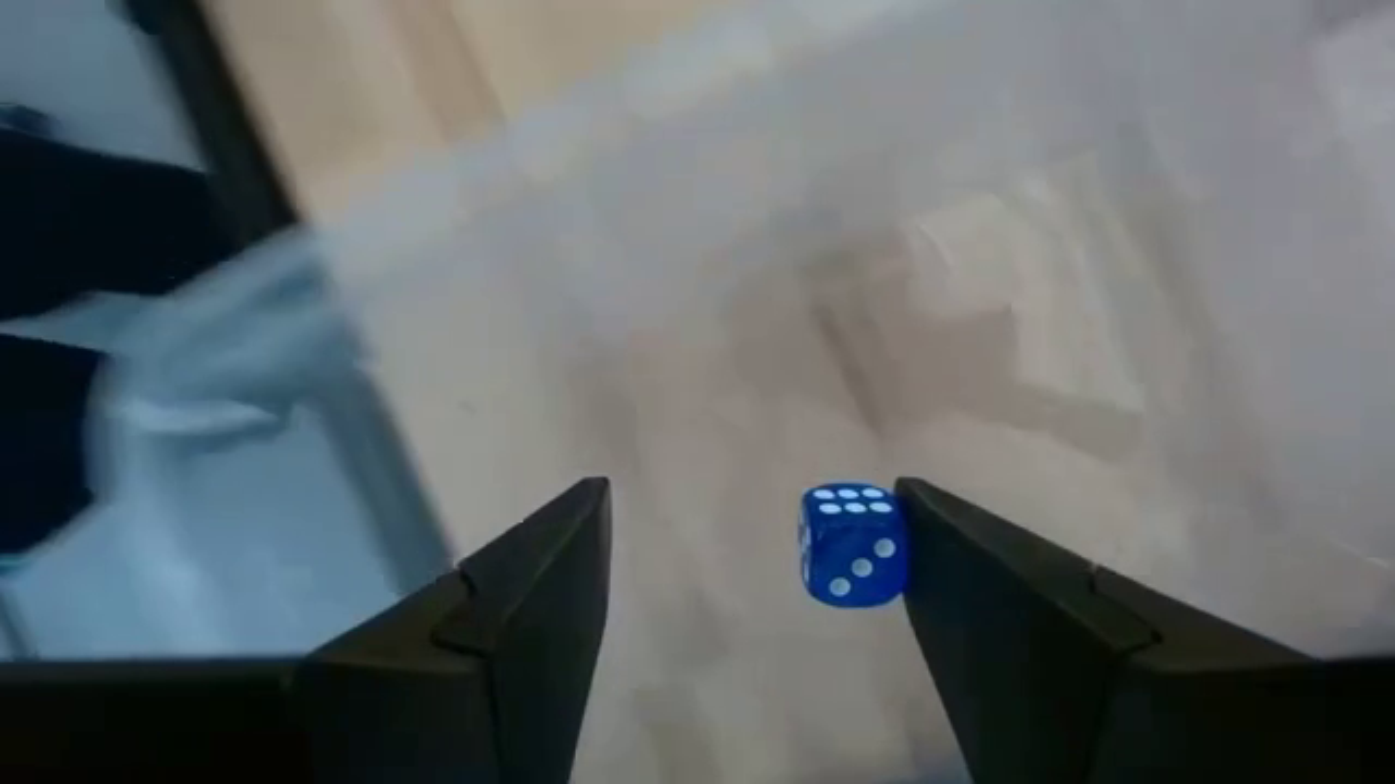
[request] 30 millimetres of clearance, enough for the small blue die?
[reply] Yes.
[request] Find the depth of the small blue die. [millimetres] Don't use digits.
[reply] One hundred two millimetres.
